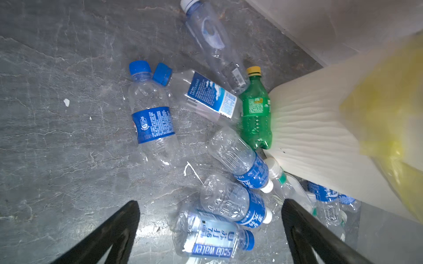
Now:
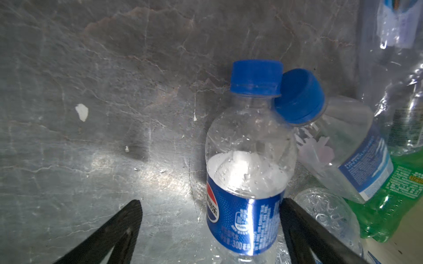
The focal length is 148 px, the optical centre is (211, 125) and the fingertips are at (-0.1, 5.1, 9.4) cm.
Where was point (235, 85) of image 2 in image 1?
[131, 74]
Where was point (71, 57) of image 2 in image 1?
[61, 80]
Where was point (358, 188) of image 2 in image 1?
[214, 108]
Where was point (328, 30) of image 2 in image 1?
[181, 49]
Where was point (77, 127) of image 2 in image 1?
[65, 109]
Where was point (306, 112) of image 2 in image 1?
[165, 76]
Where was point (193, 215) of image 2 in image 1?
[139, 159]
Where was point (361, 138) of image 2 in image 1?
[190, 79]
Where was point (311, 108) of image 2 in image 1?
[165, 74]
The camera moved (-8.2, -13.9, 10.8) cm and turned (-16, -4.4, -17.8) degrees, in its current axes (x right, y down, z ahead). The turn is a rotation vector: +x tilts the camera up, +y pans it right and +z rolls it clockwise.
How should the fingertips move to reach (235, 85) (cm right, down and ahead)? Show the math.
In image 1: (131, 74)
Lens distortion: small, but non-square pixels can throw off triangulation
Estimated depth: about 8.9 cm
Right of the camera: about 1.5 cm
Down from the camera: about -2.2 cm
From the fingertips = (right, down, depth) - fingertips = (1.5, -2.2, 8.9) - (-0.1, 5.1, 9.4) = (1.6, -7.3, -0.5) cm
Would the fingertips close on that exact spot? no
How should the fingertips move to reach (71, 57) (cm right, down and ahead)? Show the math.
In image 1: (61, 80)
Lens distortion: small
Corrected for the turn = (61, 80) rotated by (16, 4.4, 17.8) degrees = (87, -15)
Shift in y = -15 - 57 = -72 px
Pixels from centre = -15 - 125 = -140 px
Depth = (focal length * move down - pixels from centre * move ahead) / shift = (148 * (-13.9) - (-140) * 10.8) / (-72) = (-2057.2 - (-1512)) / (-72) = -545.2 / (-72) = 7.6 cm
Right of the camera: about -7.2 cm
Down from the camera: about -3.3 cm
From the fingertips = (right, down, depth) - fingertips = (-7.2, -3.3, 7.6) - (-0.1, 5.1, 9.4) = (-7.1, -8.4, -1.8) cm
Would the fingertips close on that exact spot? no
